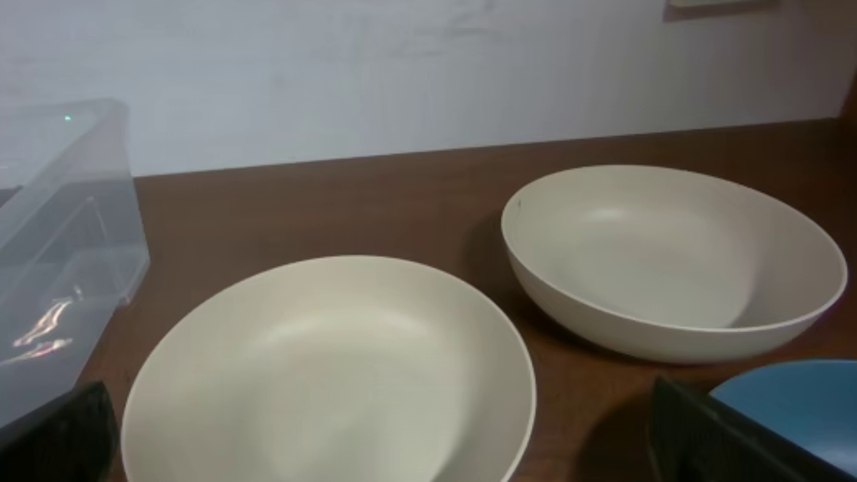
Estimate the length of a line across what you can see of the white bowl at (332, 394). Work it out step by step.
True size ~ 19.9 cm
Edge pixels: (134, 383), (532, 383)
Apparent size = 532 - 134 = 398 px
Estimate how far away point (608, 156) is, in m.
0.576
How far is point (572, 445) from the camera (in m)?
0.274
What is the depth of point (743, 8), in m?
0.570
